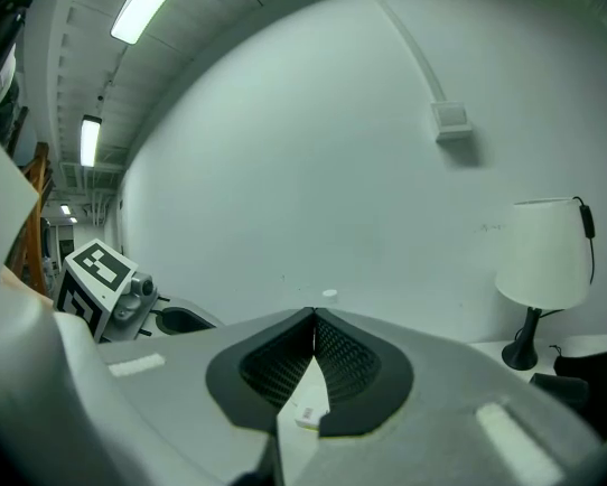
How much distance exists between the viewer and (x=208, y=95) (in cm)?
65.0

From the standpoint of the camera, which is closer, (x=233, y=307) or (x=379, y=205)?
(x=379, y=205)

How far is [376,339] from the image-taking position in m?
0.066

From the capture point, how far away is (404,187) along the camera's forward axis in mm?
349

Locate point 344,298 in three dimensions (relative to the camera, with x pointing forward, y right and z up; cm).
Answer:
(45.6, 11.2, -15.6)

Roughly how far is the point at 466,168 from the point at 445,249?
7.93 inches

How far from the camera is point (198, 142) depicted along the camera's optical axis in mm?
702

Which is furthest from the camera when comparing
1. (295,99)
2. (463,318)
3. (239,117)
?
(239,117)

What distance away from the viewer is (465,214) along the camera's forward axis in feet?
0.950

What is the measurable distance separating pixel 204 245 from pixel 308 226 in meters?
0.544

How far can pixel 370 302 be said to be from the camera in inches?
16.70

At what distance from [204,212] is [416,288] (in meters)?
0.845

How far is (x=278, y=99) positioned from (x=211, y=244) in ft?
2.111

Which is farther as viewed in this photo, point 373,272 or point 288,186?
point 288,186

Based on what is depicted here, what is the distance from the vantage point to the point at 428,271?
34.7cm

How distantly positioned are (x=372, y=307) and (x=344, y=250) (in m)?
0.173

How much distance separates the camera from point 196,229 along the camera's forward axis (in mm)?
758

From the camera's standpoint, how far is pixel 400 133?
0.329m

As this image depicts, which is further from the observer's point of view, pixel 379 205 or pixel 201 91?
pixel 201 91

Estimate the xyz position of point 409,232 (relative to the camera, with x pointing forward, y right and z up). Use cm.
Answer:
(35.9, 25.2, 2.2)

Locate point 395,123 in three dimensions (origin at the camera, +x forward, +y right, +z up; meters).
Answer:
(0.329, 0.231, 0.299)

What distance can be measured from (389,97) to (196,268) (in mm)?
1043

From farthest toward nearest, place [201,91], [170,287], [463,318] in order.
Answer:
1. [170,287]
2. [201,91]
3. [463,318]
